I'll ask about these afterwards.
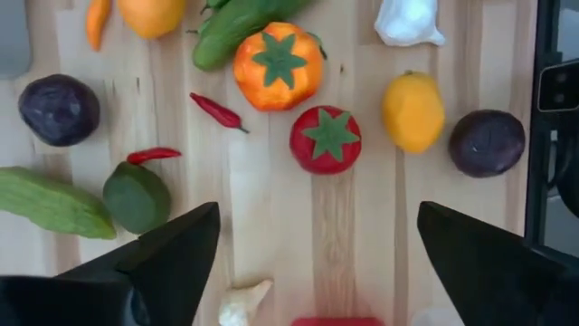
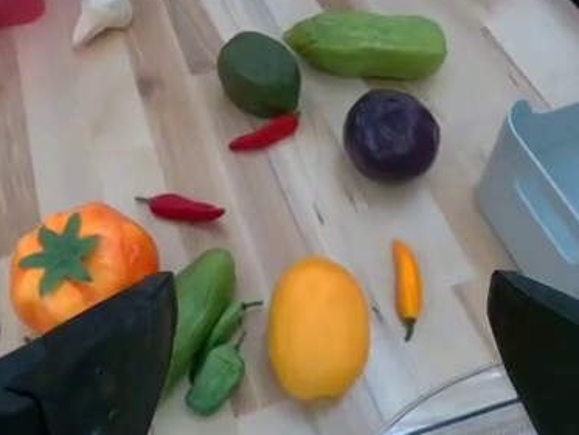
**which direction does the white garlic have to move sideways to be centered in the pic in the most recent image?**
right

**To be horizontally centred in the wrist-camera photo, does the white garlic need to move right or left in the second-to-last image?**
left

